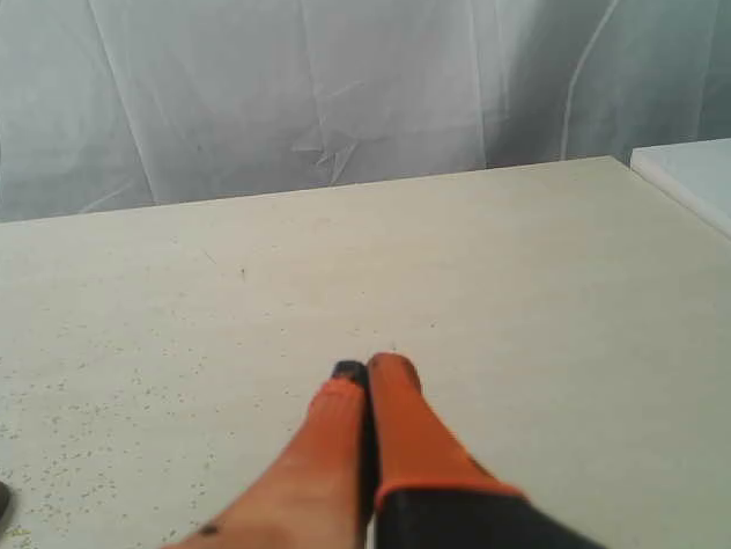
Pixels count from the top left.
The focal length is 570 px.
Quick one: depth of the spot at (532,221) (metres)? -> 0.581 m
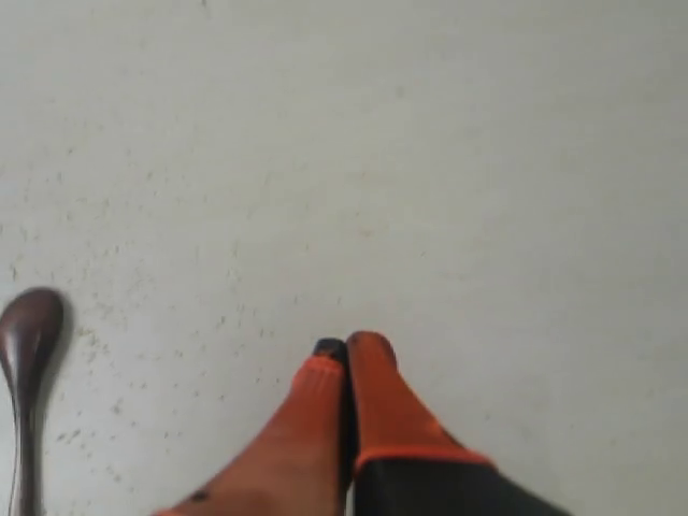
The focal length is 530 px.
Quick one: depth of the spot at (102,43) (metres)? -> 0.426 m
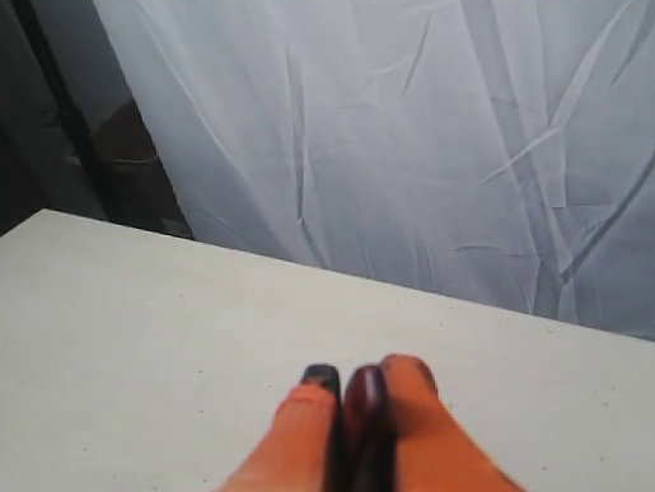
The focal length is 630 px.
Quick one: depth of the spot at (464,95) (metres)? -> 0.490 m
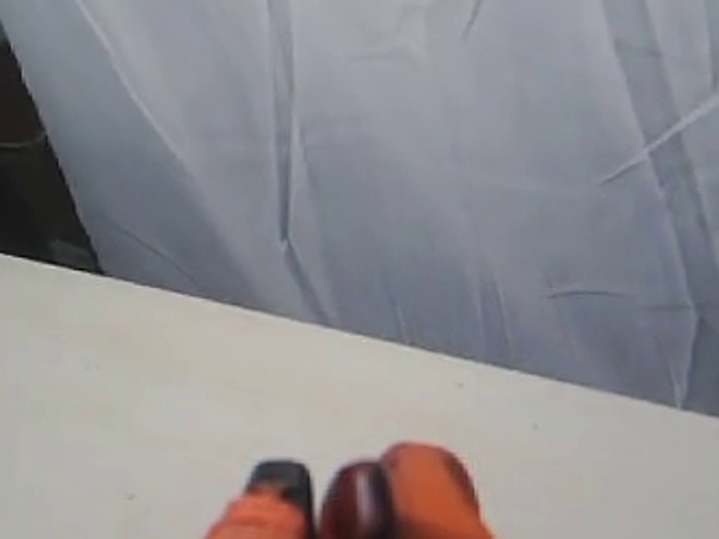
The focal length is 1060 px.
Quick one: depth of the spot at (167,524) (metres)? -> 0.427 m
